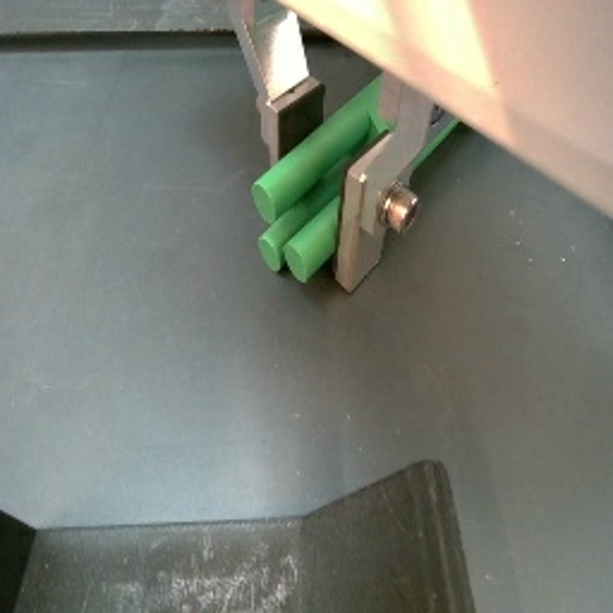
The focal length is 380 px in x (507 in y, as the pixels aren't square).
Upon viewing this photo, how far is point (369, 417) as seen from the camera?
11.9cm

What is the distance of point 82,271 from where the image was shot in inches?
5.82

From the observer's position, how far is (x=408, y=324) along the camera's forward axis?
0.135 metres

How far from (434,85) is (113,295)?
0.405 ft

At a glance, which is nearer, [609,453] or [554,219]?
[609,453]

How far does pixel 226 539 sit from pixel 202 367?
4.5cm

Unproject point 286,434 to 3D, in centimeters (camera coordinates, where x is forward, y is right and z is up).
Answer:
(11.7, -0.4, -2.9)

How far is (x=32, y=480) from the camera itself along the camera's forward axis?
11.1 cm

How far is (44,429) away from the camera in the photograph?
4.65 inches

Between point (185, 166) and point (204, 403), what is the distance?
95 millimetres

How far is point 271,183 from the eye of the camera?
0.416ft

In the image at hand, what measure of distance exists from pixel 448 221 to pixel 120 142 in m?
0.159

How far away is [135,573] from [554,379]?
0.135 metres

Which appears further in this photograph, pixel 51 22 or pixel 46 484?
pixel 51 22

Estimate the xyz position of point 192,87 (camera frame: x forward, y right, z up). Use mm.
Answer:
(208, -59, 93)

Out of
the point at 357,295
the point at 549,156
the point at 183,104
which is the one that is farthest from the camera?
the point at 183,104

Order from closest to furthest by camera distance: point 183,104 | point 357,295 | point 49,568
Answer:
point 49,568
point 357,295
point 183,104

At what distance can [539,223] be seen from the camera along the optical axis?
0.158 meters

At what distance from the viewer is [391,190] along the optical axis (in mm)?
118

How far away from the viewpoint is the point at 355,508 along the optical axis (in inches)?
3.37

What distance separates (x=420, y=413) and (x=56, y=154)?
18.8cm

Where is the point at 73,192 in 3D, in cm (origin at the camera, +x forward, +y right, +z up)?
(16.9, -10.3, 4.0)

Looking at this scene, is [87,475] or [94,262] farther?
[94,262]
